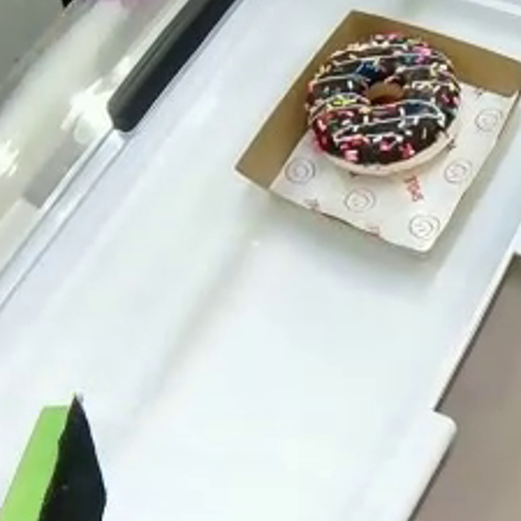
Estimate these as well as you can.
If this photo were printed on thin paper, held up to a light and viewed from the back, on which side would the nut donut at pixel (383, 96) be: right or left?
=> left
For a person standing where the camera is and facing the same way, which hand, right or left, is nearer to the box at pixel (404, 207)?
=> right
